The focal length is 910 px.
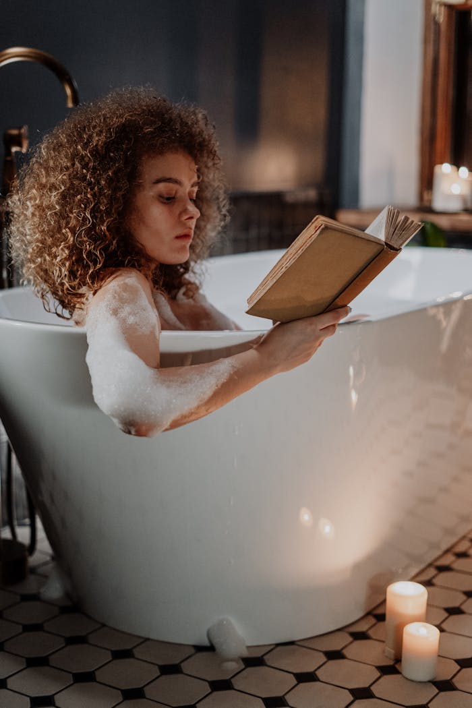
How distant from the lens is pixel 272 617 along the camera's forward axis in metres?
1.79

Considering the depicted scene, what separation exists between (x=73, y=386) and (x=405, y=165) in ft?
9.21

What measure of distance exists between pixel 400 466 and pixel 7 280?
1.05 meters

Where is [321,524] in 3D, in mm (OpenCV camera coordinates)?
(168, 332, 1768)

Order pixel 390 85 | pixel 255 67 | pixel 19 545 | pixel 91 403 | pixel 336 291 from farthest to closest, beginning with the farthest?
1. pixel 390 85
2. pixel 255 67
3. pixel 19 545
4. pixel 91 403
5. pixel 336 291

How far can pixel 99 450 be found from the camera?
5.47 feet

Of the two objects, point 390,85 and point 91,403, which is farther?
point 390,85

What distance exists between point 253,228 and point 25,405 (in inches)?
69.6

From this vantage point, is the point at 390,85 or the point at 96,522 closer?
the point at 96,522

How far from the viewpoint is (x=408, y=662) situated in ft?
5.54

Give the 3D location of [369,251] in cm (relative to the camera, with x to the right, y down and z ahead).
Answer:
(19, -15, 130)

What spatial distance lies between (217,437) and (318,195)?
7.46 ft

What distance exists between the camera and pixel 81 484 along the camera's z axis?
172 centimetres

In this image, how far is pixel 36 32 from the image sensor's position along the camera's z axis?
2.49 m

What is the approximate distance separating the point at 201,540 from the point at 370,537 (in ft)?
1.26

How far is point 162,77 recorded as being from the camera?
2.92m

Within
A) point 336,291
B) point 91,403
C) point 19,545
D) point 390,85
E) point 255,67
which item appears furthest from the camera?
point 390,85

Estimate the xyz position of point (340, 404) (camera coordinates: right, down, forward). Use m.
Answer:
(0.20, 0.09, 1.70)

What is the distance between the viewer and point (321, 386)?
167 cm

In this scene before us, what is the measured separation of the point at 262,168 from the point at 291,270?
2210 mm

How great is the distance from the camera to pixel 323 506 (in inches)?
69.0

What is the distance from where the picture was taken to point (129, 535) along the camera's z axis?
1725 millimetres

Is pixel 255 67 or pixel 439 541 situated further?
pixel 255 67
